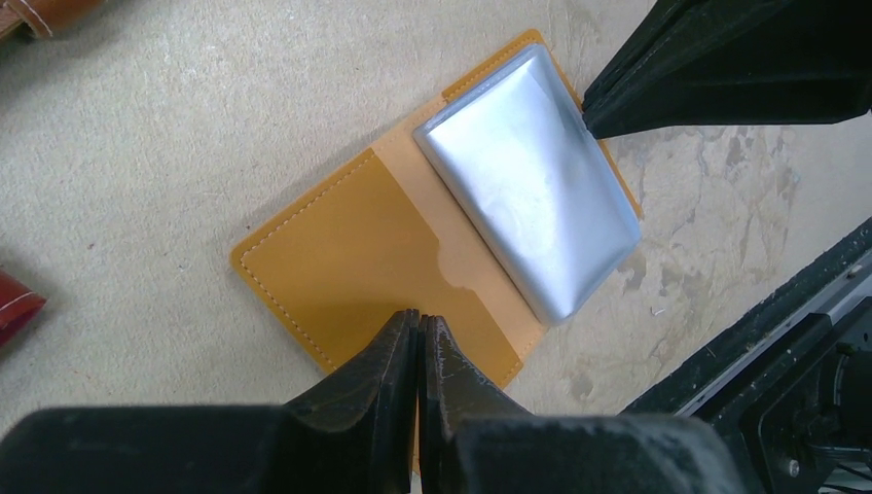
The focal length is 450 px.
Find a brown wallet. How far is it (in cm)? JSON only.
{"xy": [370, 251], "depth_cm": 15.1}
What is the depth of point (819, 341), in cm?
30.2
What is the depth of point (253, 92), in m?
0.142
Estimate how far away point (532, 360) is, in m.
0.190
